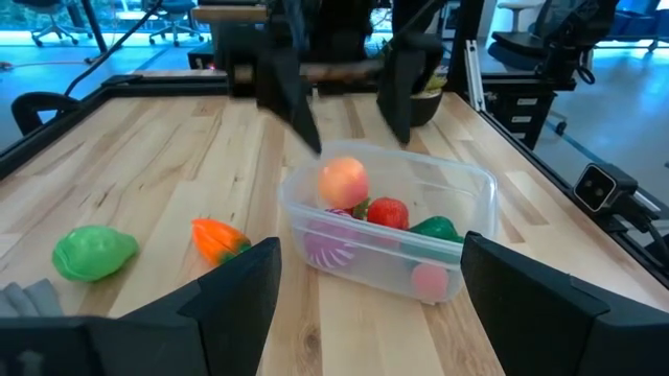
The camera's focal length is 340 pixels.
Query: depth of the yellow-orange ball at pixel (344, 182)
(a) 484 mm
(b) 313 mm
Result: b
Query: Estimate how far from the lens the spot at (259, 91) is.
(a) 265 mm
(b) 570 mm
Result: a
Query: Which sits in front relative to the camera, the spot at (507, 54) or the spot at (260, 174)?
(a) the spot at (507, 54)
(b) the spot at (260, 174)
Result: b
